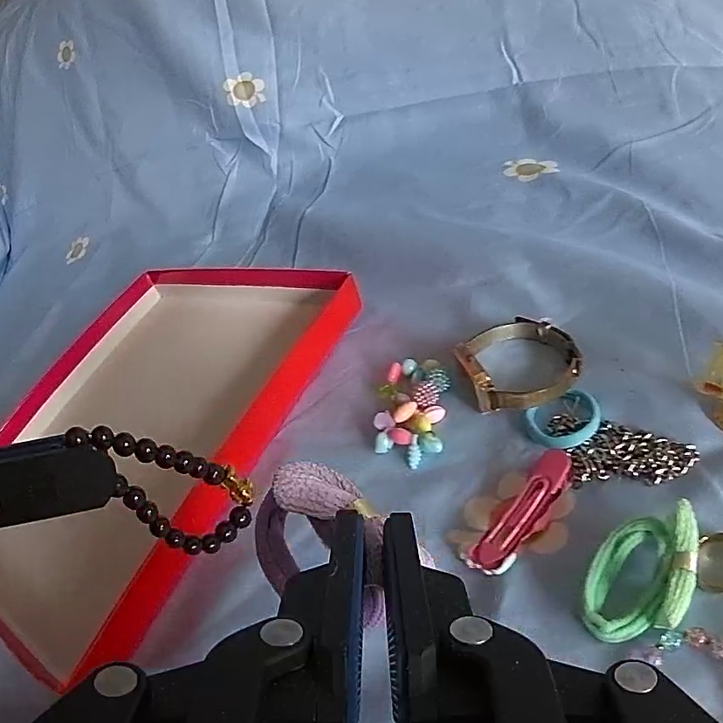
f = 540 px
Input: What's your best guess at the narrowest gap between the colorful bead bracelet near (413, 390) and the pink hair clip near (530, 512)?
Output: 2 inches.
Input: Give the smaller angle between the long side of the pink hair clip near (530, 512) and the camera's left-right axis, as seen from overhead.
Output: 44 degrees.
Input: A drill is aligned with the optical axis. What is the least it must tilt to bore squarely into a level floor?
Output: 51 degrees.
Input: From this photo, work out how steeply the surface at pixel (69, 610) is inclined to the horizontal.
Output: 3 degrees.
